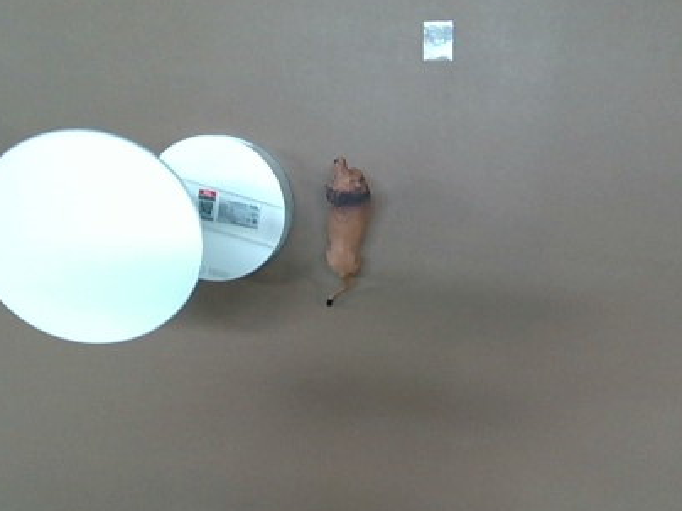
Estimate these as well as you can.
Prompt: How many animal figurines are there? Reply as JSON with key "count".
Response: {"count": 1}

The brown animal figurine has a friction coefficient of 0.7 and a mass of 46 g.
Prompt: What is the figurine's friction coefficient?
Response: The figurine's friction coefficient is 0.7.

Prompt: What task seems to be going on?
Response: Unclear; perhaps viewing or approaching tabletop objects

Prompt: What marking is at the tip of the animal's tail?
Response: The tip of the tail is marked with a dark, nearly black tuft.

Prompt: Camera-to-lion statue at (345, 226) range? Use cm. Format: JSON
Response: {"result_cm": 52.6}

